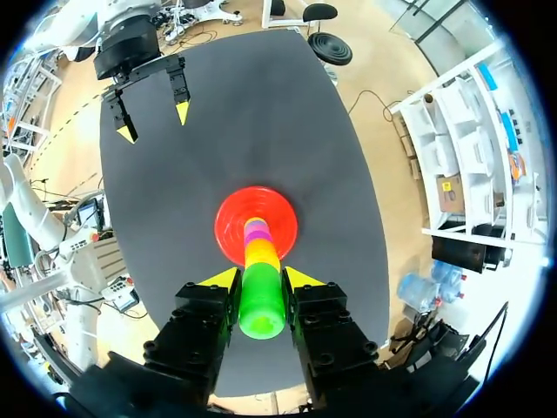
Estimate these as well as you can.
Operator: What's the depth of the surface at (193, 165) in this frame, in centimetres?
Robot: 37.5 cm.
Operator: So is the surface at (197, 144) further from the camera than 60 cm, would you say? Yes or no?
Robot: No.
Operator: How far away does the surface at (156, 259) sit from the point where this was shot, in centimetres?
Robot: 37.1 cm.
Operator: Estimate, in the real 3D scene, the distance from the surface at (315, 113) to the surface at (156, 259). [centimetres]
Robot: 51.7 cm.
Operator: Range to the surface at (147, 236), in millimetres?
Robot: 369 mm.
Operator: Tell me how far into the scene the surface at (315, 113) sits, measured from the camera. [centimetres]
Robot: 38.9 cm.
